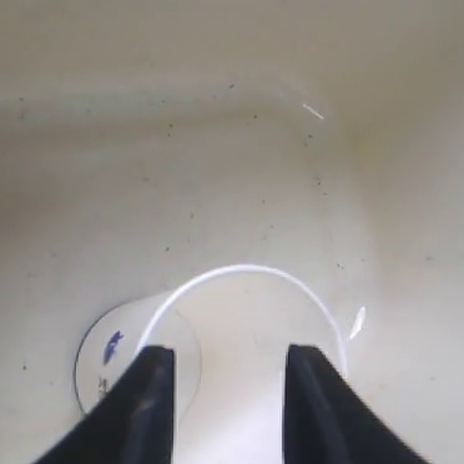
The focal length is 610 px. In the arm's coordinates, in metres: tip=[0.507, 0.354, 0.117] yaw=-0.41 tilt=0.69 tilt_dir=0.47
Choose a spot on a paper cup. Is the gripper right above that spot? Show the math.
Paper cup: at (240, 444)
Going straight down, the gripper lands at: (64, 354)
Offset right in the picture ≈ 0.054 m
Offset up in the picture ≈ -0.030 m
Picture right, in the arm's axes = (cos(yaw), sin(yaw)) = (cos(-0.41), sin(-0.41)) = (0.917, -0.399)
Picture up, in the arm's axes = (-sin(yaw), cos(yaw)) = (0.399, 0.917)
Move = offset right × picture right + offset up × picture up = 0.054 × (0.917, -0.399) + (-0.030) × (0.399, 0.917) = (0.038, -0.049) m
Goal = tip + move = (0.507, 0.354) + (0.038, -0.049) = (0.545, 0.305) m
Distance to move = √(0.038² + (-0.049)²) = 0.062 m
Lined up (within 0.02 m)? 0.062 ≥ 0.02, so no
